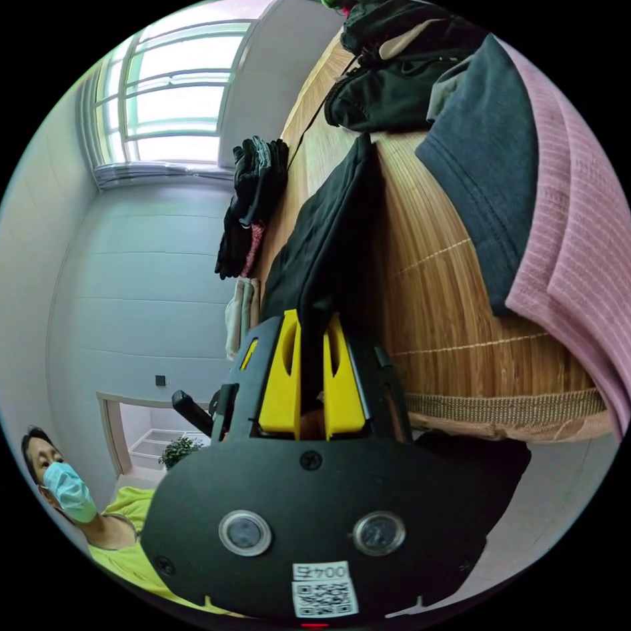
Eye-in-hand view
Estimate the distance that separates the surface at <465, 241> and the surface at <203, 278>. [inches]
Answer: As the crow flies, the surface at <465, 241> to the surface at <203, 278> is 91.9 in.
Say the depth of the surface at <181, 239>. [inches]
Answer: The surface at <181, 239> is at a depth of 73.8 in.
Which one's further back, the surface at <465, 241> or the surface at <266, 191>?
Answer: When the surface at <465, 241> and the surface at <266, 191> are compared by camera distance, the farther is the surface at <266, 191>.
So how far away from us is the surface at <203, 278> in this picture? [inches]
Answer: The surface at <203, 278> appears at a camera distance of 75.7 in.
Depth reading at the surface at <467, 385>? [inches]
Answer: The z-distance from the camera to the surface at <467, 385> is 3.7 in.
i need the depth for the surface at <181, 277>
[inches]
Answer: By my estimate, the surface at <181, 277> is 71.3 in from the camera.
